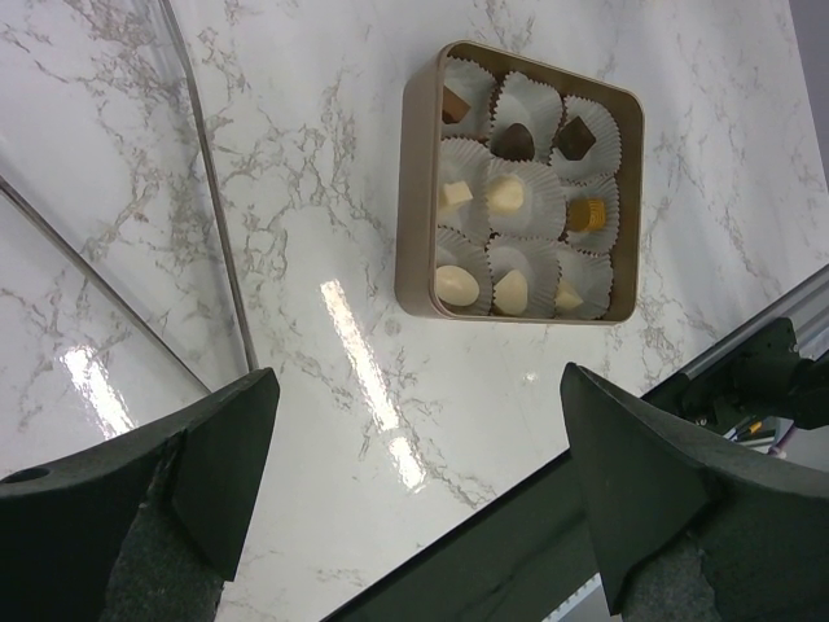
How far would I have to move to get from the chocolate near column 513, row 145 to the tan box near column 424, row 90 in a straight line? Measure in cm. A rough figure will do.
9 cm

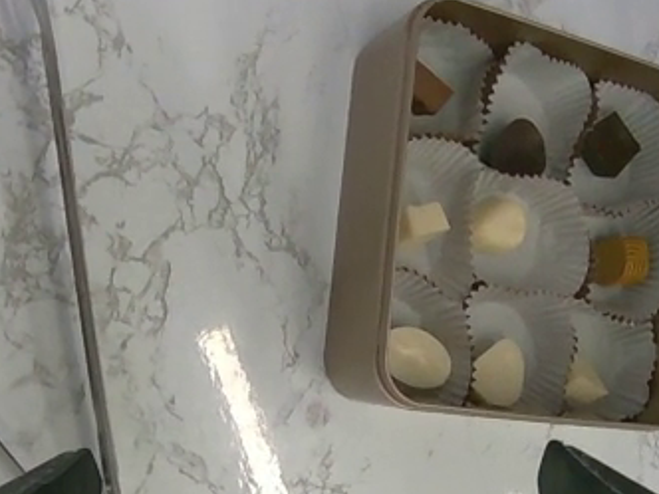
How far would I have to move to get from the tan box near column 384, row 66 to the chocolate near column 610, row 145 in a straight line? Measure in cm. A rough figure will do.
15 cm

